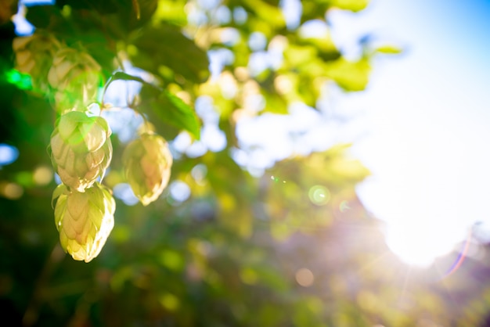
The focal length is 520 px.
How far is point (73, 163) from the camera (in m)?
0.225
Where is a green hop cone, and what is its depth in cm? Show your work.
Pixel: (81, 149)
Edge pixels: (78, 191), (82, 113)
Apparent size = sqrt((82 - 78)^2 + (191 - 113)^2) = 78 px
True size: about 3.4 cm
Distance = focal length * true size / apparent size = 520 * 3.4 / 78 = 22.7 cm
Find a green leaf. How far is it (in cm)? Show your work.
Pixel: (169, 54)
Edge pixels: (134, 40), (208, 70)
Apparent size = sqrt((208 - 134)^2 + (70 - 40)^2) = 80 px
True size: about 4.8 cm
Distance = focal length * true size / apparent size = 520 * 4.8 / 80 = 31.2 cm
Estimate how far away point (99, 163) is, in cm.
23.4
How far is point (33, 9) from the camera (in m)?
0.275
